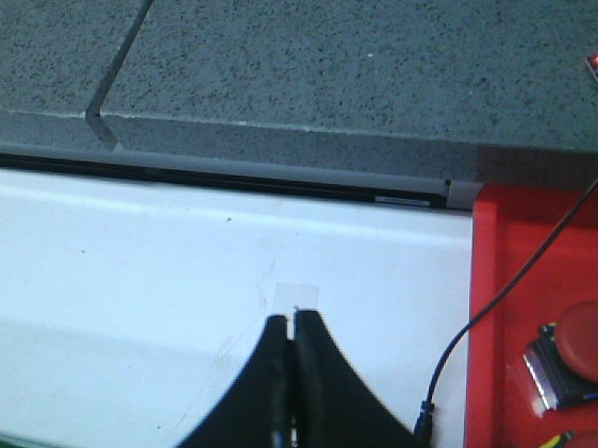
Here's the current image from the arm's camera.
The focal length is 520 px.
- distance camera the red plastic tray located at (507, 320)
Measure in meters. Answer in a sentence.
- The estimated depth of the red plastic tray located at (507, 320) from the camera is 0.328 m.
- Judging from the image, how far is the red plastic tray located at (507, 320) from the spot at pixel (512, 380)? Measure in meters. Answer in a sentence.
- Taking depth into account, the red plastic tray located at (507, 320) and the spot at pixel (512, 380) are 0.036 m apart.
- How far apart are the spot at pixel (525, 34) and the spot at pixel (235, 131) in real space, point to point? Measure in meters. Answer in a sentence.
- The distance of the spot at pixel (525, 34) from the spot at pixel (235, 131) is about 0.182 m.
- How far from the spot at pixel (415, 221) is the spot at pixel (565, 32)? Measure in meters. Answer in a sentence.
- The real-world distance between the spot at pixel (565, 32) and the spot at pixel (415, 221) is approximately 0.147 m.
